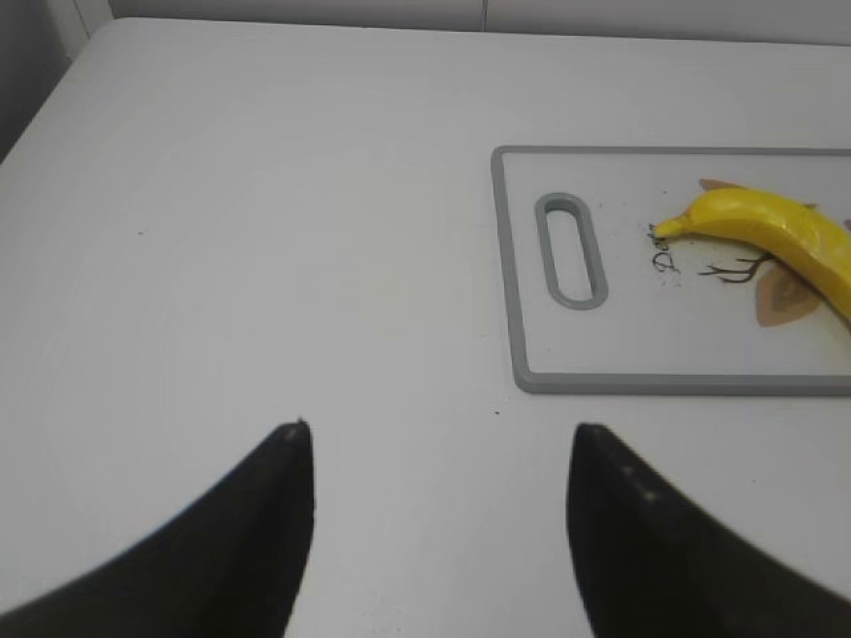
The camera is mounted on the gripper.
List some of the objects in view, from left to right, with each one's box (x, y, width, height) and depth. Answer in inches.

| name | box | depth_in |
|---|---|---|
| white cutting board | [493, 148, 358, 247] | 16.4 |
| yellow banana | [656, 187, 195, 133] | 16.7 |

